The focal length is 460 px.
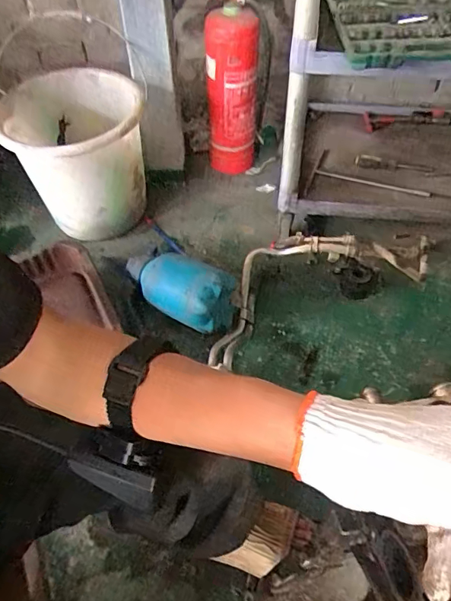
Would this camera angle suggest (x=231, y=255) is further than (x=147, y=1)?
Yes

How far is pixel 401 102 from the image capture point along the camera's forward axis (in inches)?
50.08

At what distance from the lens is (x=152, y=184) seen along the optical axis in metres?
1.26

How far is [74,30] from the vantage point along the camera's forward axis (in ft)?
3.77

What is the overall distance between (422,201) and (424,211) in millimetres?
26

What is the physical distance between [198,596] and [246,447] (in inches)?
22.84

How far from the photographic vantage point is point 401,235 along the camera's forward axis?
1.12 meters

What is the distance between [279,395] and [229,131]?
1073 millimetres

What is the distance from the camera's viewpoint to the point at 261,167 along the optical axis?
4.348 ft

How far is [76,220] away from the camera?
44.44 inches

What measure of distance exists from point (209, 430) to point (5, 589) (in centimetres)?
32.4

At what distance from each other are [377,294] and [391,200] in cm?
22.1

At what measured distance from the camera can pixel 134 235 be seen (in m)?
1.21

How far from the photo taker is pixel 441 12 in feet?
2.74

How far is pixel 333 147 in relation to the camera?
3.870ft

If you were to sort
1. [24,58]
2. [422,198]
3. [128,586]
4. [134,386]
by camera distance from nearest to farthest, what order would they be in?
[134,386] < [128,586] < [422,198] < [24,58]

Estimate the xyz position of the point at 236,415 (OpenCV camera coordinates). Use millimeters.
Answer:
(7, 66, 263)

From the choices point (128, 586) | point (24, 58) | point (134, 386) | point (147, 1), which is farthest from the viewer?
point (24, 58)

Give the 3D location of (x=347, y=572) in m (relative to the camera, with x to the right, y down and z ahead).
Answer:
(0.123, 0.274, 0.459)

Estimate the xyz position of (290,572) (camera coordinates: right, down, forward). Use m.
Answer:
(0.067, 0.284, 0.475)

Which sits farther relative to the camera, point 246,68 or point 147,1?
point 246,68

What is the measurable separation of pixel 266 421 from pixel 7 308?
0.20 m

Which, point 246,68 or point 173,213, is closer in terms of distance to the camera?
point 246,68
